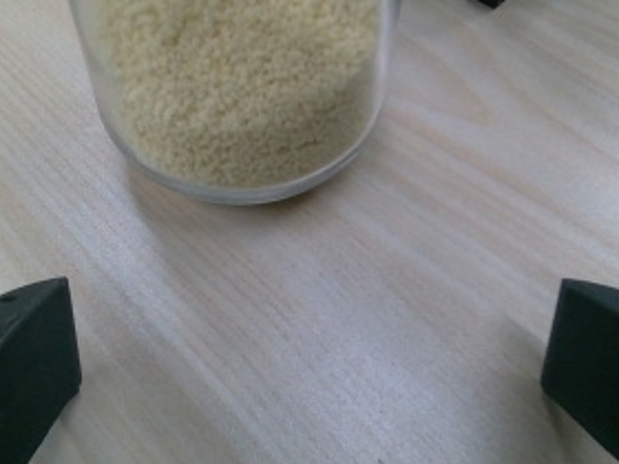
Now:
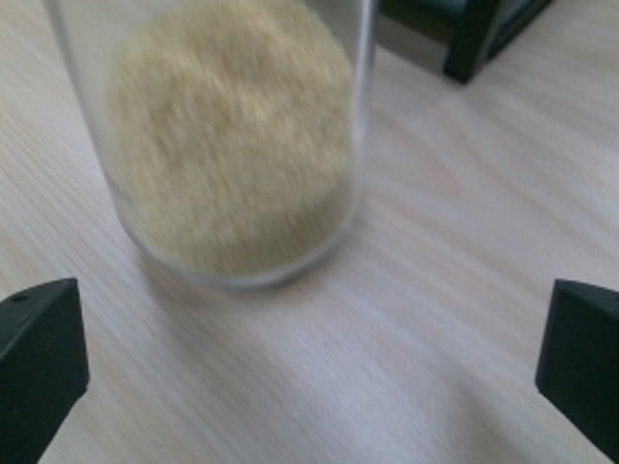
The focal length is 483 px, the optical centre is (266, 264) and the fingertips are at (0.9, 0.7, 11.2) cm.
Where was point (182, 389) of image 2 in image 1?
[172, 319]
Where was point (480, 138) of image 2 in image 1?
[511, 61]
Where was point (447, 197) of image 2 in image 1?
[474, 122]
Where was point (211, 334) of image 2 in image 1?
[206, 259]
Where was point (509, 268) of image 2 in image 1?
[544, 197]
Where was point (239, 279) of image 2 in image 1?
[240, 191]
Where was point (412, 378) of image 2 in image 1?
[435, 312]
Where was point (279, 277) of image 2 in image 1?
[286, 195]
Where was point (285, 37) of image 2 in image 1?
out of view
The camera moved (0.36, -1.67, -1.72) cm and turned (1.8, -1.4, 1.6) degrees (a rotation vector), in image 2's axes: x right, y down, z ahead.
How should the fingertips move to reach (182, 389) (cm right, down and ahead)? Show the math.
Same point in image 1: (172, 319)
Lens distortion: small
Corrected for the turn = (172, 319) rotated by (-1.8, 1.4, -1.6) degrees = (186, 337)
Shift in y = 337 - 389 = -52 px
Pixels from centre = 337 - 264 = 73 px
Depth = (focal length * move down - pixels from centre * move ahead) / shift = (483 * (-1.67) - 73 * (-1.72)) / (-52) = (-806.61 - (-125.56)) / (-52) = -681.05 / (-52) = 13.1 cm
Right of the camera = (x - centre x) * depth / focal length = (182 - 266) * 13.1 / 483 = -2.3 cm
Down from the camera = (y - centre y) * depth / focal length = (389 - 264) * 13.1 / 483 = 3.4 cm
Offset = (right, down, depth) - fingertips = (-2.3, 3.4, 13.1) - (0.9, 0.7, 11.2) = (-3.2, 2.7, 1.9) cm
Would closing now pinch that exact spot? no
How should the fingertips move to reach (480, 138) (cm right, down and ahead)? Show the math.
Same point in image 1: (511, 61)
Lens distortion: small
Corrected for the turn = (511, 61) rotated by (-1.8, 1.4, -1.6) degrees = (517, 69)
Shift in y = 69 - 138 = -69 px
Pixels from centre = 69 - 264 = -195 px
Depth = (focal length * move down - pixels from centre * move ahead) / shift = (483 * (-1.67) - (-195) * (-1.72)) / (-69) = (-806.61 - 335.4) / (-69) = -1142.01 / (-69) = 16.6 cm
Right of the camera = (x - centre x) * depth / focal length = (480 - 266) * 16.6 / 483 = 7.4 cm
Down from the camera = (y - centre y) * depth / focal length = (138 - 264) * 16.6 / 483 = -4.3 cm
Offset = (right, down, depth) - fingertips = (7.4, -4.3, 16.6) - (0.9, 0.7, 11.2) = (6.5, -5.0, 5.4) cm
Would closing now pinch that exact spot? no
